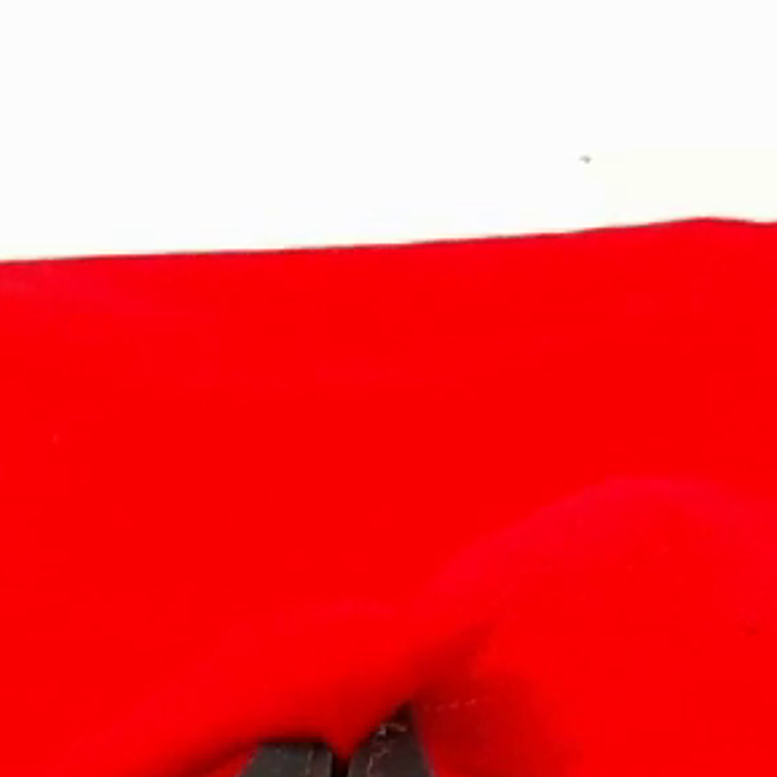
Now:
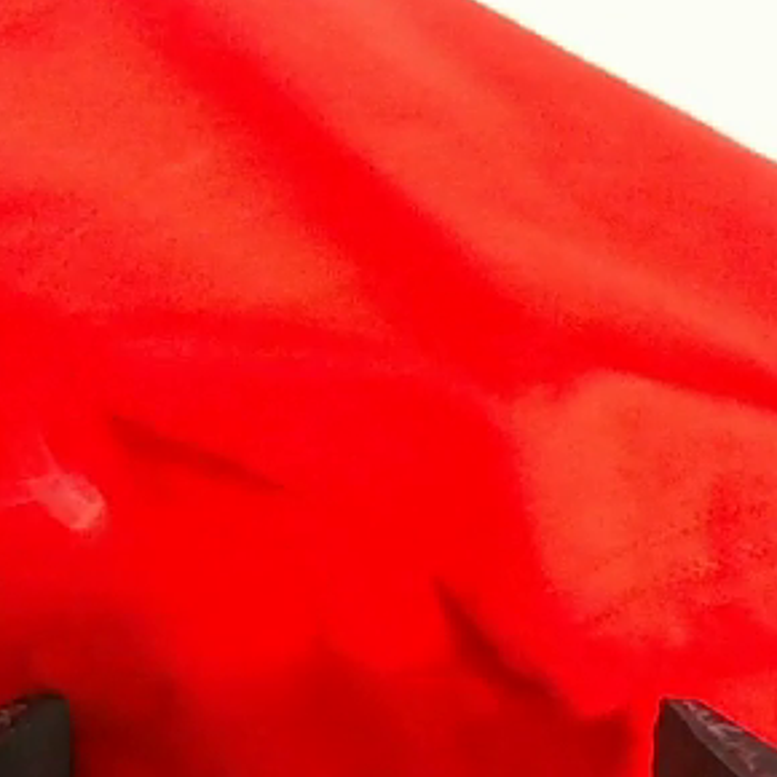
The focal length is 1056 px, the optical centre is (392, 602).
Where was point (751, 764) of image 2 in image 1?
on the gripper
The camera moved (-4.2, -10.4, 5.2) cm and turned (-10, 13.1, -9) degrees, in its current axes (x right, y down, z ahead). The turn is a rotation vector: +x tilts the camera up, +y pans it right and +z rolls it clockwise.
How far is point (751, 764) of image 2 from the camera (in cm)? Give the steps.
Same point in image 1: it moves with the camera, so can't triangulate
Depth ≈ 11.3 cm
